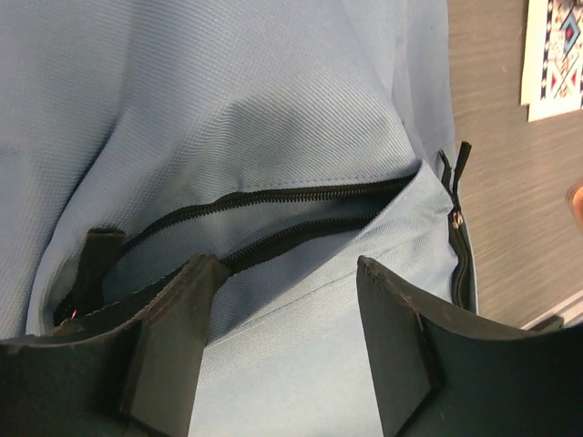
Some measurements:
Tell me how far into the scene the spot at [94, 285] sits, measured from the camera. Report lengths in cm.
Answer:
12.2 cm
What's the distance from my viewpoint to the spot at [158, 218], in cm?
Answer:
13.4 cm
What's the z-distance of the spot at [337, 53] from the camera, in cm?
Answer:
13.3 cm
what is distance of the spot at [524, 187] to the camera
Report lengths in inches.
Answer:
15.8 in
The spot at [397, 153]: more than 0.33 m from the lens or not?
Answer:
no
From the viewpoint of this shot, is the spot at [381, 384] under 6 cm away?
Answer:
no
